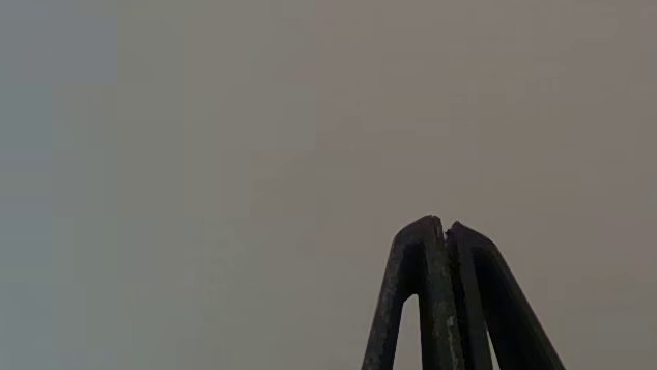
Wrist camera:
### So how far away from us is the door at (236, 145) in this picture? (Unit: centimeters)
~54.0 centimeters

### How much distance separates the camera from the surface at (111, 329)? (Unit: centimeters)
~66.5 centimeters

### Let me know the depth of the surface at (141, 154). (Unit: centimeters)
~55.1 centimeters

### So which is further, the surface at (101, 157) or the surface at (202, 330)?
the surface at (202, 330)

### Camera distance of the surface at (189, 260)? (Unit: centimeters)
~60.9 centimeters

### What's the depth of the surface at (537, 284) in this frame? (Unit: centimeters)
~59.8 centimeters

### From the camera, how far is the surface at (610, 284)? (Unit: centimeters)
~59.4 centimeters

